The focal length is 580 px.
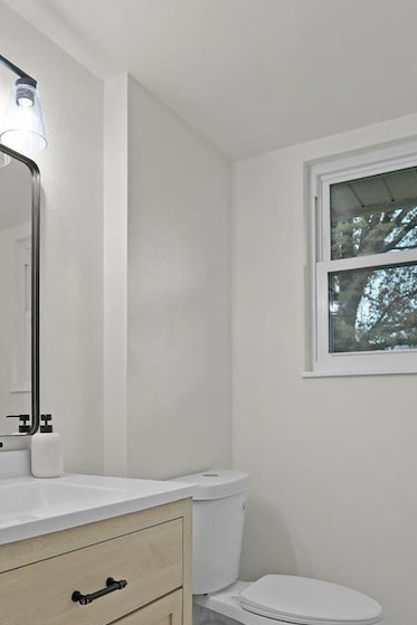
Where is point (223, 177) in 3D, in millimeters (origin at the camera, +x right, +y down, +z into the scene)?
(59, -604, 2816)

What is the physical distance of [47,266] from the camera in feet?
6.04

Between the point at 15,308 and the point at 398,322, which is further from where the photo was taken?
the point at 398,322

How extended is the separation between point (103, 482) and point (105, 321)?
27.0 inches

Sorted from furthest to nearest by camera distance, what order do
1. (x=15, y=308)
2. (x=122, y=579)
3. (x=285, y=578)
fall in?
(x=285, y=578)
(x=15, y=308)
(x=122, y=579)

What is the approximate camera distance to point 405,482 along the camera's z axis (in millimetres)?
2329

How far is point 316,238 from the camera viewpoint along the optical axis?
2721mm

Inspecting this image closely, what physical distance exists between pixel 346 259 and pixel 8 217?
151 cm

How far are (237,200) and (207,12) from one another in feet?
3.38

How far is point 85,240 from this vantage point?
2022 millimetres

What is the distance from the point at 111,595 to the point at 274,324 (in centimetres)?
174

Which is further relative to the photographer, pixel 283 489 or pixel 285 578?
pixel 283 489

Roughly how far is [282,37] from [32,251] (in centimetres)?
106

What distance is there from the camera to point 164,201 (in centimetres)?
233

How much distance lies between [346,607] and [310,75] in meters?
1.83

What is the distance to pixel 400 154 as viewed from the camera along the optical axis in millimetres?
2603

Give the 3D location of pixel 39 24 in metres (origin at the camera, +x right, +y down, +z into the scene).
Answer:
(-0.52, -0.87, 1.90)

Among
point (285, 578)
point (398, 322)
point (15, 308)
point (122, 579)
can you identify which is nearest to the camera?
point (122, 579)

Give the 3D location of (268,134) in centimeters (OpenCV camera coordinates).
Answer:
(25, -74, 266)

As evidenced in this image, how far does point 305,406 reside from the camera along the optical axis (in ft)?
8.42

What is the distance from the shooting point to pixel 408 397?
2.38 m

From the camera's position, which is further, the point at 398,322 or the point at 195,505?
the point at 398,322

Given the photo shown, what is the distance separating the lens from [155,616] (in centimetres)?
123
